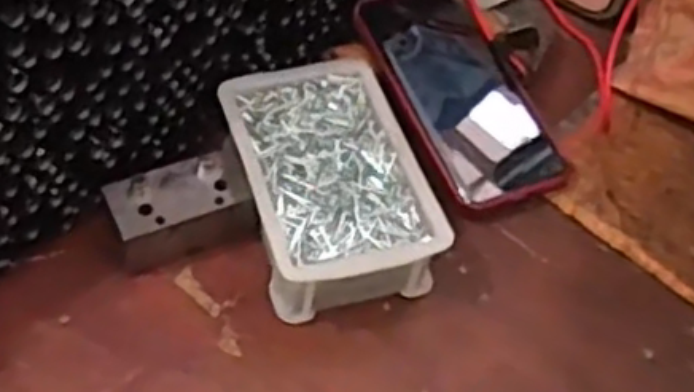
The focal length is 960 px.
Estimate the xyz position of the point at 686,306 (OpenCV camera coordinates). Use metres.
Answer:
(0.195, 0.064, 0.567)

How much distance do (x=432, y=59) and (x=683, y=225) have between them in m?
0.50

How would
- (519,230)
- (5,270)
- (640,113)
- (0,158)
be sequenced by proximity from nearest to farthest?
(0,158) → (5,270) → (519,230) → (640,113)

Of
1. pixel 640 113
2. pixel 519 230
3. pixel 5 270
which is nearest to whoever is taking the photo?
pixel 5 270

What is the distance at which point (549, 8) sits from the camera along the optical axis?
680 mm

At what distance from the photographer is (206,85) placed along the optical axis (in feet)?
1.88

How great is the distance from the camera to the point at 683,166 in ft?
2.04

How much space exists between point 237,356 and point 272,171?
103 millimetres

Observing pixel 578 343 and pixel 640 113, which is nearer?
pixel 578 343

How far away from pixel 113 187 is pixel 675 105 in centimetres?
35.9

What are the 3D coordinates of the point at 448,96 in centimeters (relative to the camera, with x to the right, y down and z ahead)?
(11.2, -11.0, 107.0)

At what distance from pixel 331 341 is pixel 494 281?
105 mm

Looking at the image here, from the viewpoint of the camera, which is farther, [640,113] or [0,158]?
[640,113]

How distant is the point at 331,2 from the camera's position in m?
0.63

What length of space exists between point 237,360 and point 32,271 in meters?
0.13

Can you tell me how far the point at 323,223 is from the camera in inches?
20.26

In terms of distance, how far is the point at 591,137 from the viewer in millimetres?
634

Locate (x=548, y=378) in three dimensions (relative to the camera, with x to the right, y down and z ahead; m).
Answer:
(0.108, 0.098, 0.528)

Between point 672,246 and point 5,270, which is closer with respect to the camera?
point 5,270

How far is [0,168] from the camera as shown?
1.583 feet

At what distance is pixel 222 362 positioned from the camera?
51.0cm

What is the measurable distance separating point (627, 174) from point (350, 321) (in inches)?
8.25

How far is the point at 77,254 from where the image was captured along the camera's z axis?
544 mm
